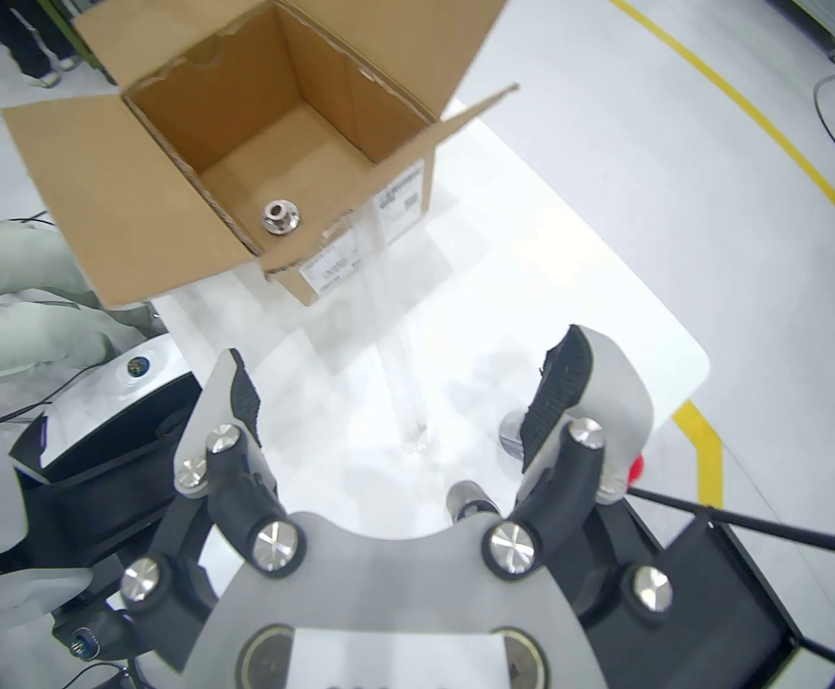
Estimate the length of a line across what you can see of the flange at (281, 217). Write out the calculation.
True span ≈ 5.2 cm
Opposite edges: (262, 217), (299, 217)
Span in pixels = 299 - 262 = 37 px
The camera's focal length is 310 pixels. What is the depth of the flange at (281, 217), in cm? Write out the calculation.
Depth = focal length × true span / span in pixels = 310 × 5.2 / 37 = 43.6 cm
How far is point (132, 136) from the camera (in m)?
0.315
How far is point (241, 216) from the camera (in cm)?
47.0
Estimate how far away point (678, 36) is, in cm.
145.8
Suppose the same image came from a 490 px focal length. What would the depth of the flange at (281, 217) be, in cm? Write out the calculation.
Depth = focal length × true span / span in pixels = 490 × 5.2 / 37 = 68.9 cm
